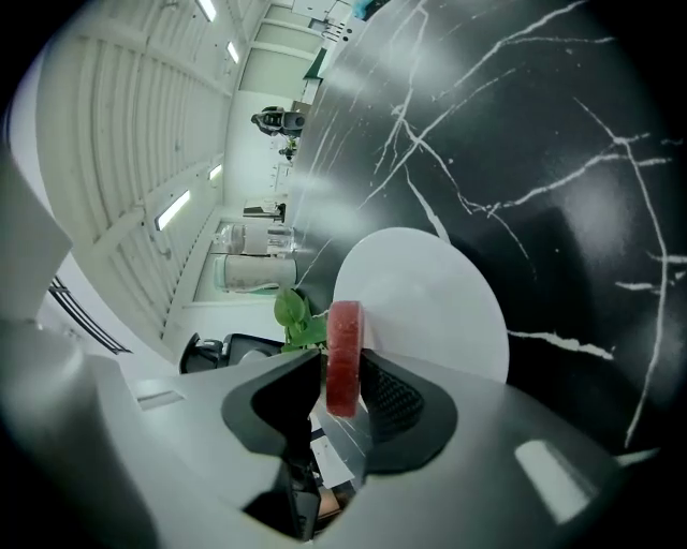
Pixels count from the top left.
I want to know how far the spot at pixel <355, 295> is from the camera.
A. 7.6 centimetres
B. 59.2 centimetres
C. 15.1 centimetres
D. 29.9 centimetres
C.
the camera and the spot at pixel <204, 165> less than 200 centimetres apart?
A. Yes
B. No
B.
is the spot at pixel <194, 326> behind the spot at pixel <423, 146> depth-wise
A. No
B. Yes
B.
